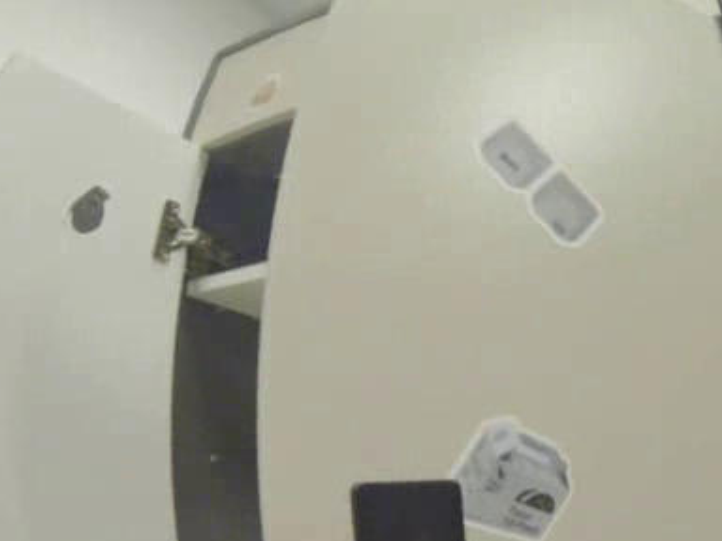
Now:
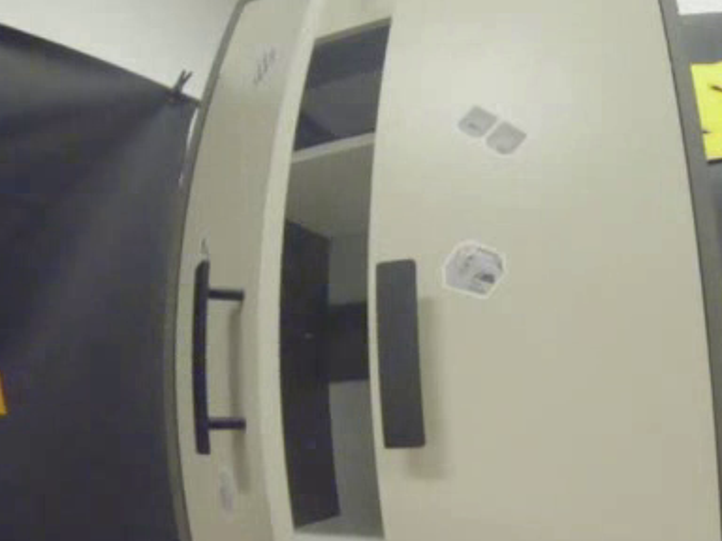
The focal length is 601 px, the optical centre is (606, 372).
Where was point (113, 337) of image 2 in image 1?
hidden
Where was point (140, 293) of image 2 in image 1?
hidden
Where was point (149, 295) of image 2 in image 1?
hidden
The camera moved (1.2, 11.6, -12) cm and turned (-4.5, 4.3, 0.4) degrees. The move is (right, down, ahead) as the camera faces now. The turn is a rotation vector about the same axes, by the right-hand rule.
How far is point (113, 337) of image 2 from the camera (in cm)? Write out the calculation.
In image 1: hidden, so can't triangulate
Depth by eye ≈ 81.2 cm
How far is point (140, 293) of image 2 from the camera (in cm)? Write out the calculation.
In image 1: hidden, so can't triangulate
Depth by eye ≈ 86.6 cm
